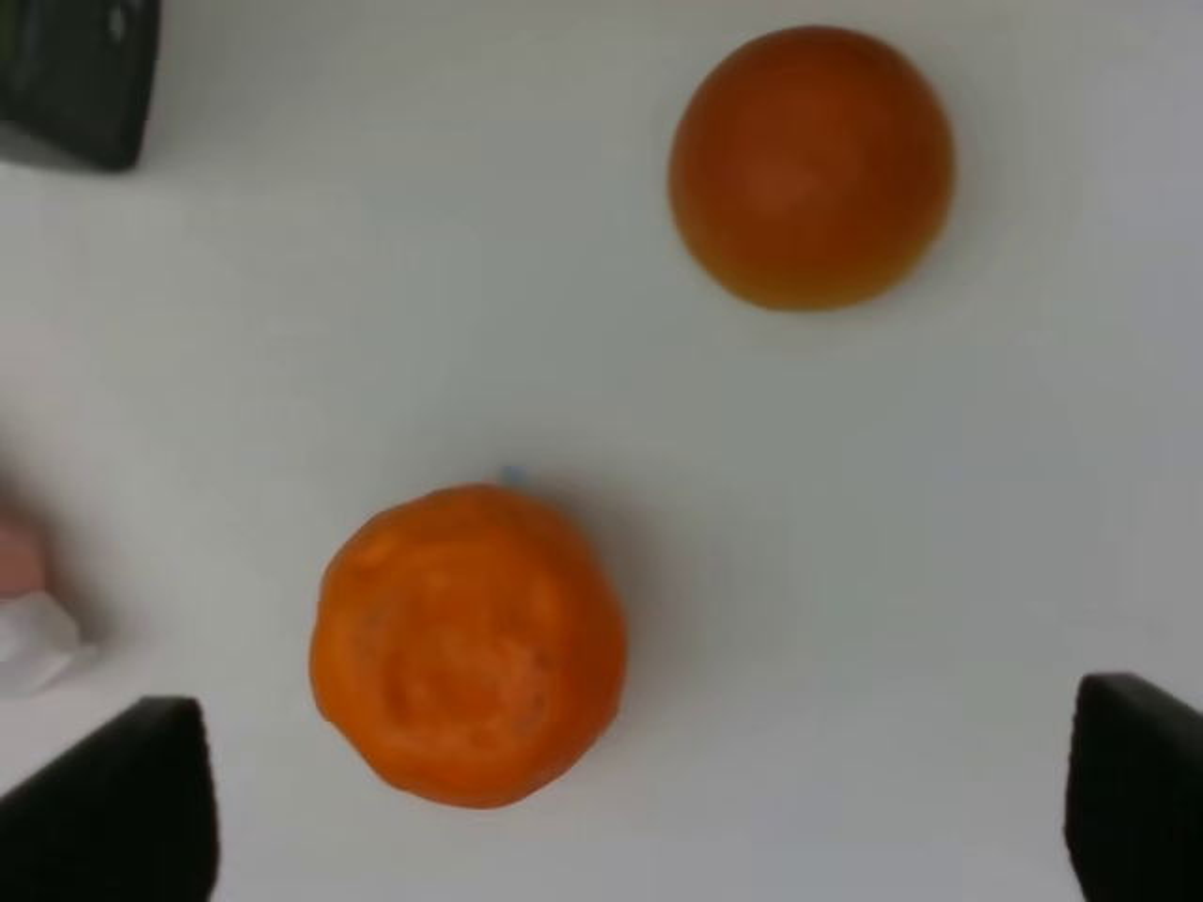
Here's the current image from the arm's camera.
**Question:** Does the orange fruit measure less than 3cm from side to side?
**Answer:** no

